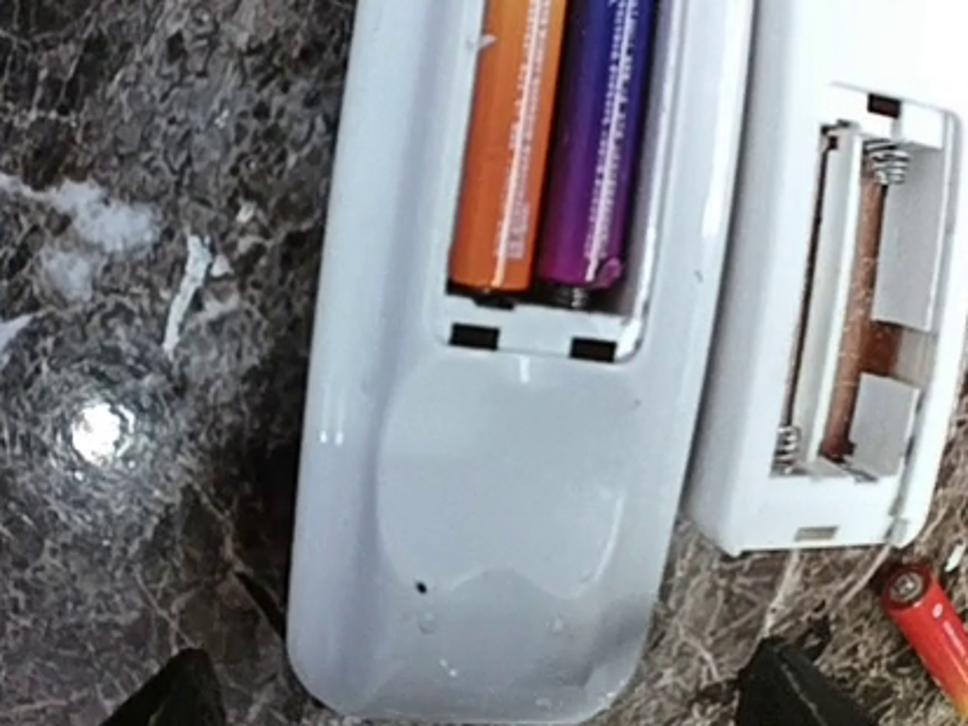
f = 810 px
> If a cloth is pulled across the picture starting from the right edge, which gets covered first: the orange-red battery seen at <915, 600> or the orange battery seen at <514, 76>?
the orange-red battery
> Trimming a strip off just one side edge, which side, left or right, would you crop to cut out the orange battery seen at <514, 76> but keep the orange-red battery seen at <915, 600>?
left
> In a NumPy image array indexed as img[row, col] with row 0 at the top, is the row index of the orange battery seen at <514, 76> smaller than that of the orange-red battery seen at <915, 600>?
yes
